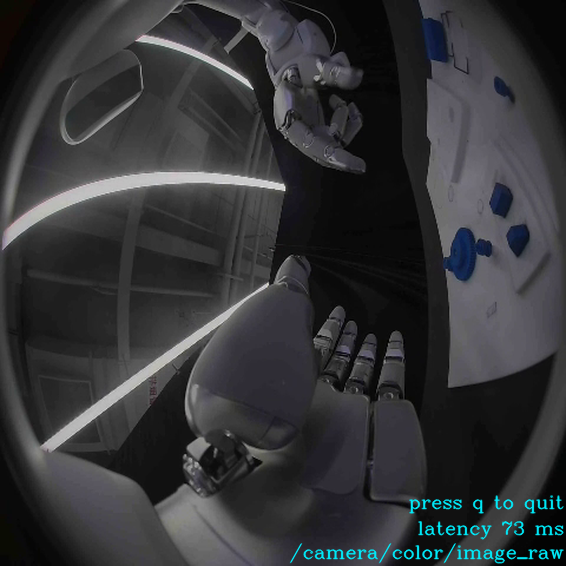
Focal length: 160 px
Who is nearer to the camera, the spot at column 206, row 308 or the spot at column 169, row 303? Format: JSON {"estimate": "spot at column 169, row 303"}
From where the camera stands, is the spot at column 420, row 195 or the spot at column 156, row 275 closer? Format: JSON {"estimate": "spot at column 420, row 195"}
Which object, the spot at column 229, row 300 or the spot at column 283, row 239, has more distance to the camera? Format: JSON {"estimate": "spot at column 229, row 300"}
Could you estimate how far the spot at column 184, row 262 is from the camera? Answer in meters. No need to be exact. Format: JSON {"estimate_m": 1.9}
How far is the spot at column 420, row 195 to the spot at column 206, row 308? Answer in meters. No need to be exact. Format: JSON {"estimate_m": 2.5}
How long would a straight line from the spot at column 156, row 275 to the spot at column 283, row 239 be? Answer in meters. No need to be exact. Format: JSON {"estimate_m": 1.6}
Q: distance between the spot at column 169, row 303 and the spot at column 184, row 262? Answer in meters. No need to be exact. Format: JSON {"estimate_m": 0.5}
